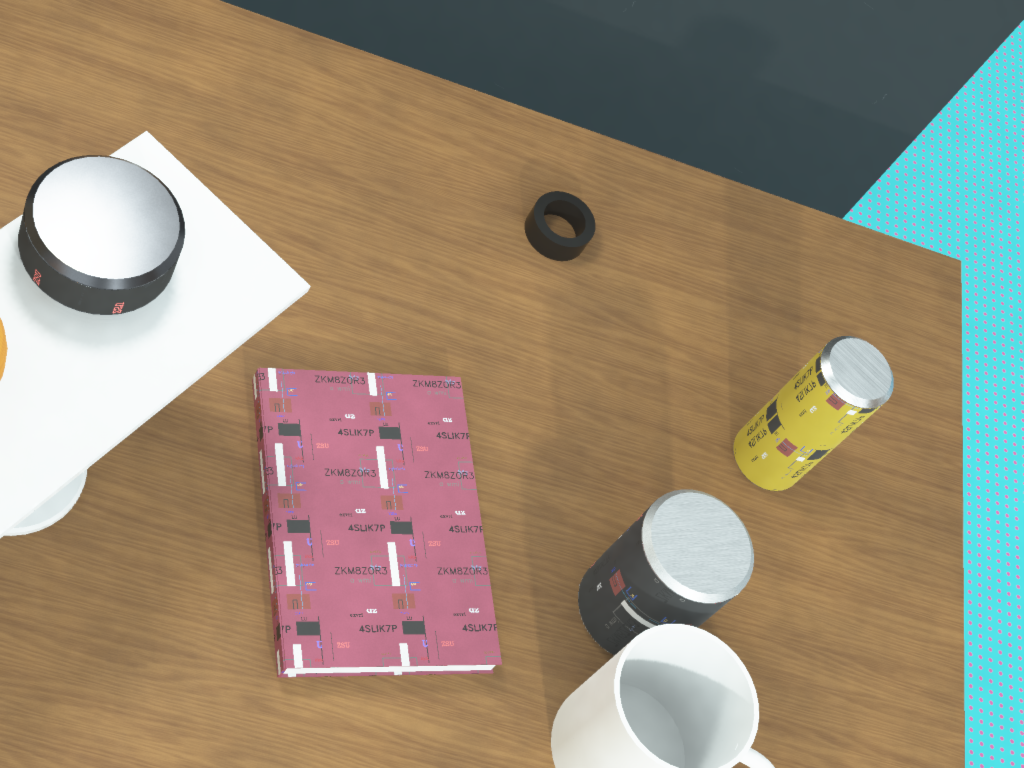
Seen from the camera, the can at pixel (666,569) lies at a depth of 42 inches.
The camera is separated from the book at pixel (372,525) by 44 inches.
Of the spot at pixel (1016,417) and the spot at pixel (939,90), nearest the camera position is the spot at pixel (939,90).
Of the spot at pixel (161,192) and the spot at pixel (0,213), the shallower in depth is the spot at pixel (161,192).
